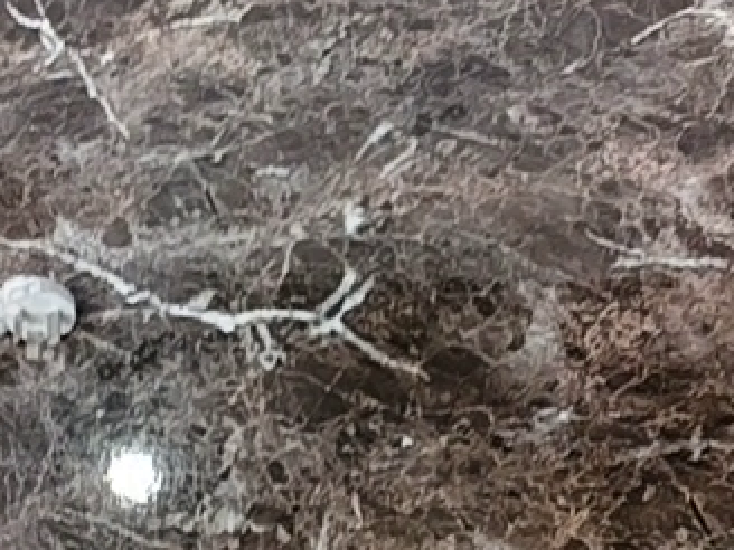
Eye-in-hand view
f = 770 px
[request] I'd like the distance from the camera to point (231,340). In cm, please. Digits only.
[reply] 32.1
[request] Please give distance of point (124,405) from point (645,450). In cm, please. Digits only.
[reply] 21.5
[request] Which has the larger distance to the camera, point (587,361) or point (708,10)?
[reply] point (708,10)
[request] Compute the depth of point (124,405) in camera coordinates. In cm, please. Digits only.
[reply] 31.8
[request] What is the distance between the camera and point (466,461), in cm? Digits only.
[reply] 28.3
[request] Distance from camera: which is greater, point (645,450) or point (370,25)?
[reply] point (370,25)
